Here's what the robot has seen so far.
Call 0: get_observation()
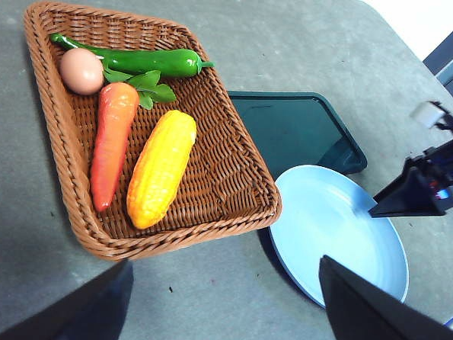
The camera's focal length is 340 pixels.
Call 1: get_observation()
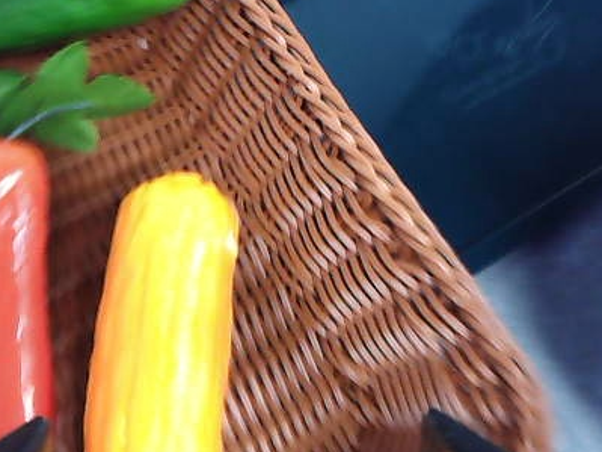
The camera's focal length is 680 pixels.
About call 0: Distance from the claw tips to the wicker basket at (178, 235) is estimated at 16.0 cm.
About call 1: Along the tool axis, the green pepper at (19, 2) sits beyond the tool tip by 17.0 cm.
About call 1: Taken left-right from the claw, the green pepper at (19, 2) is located 8.3 cm left.
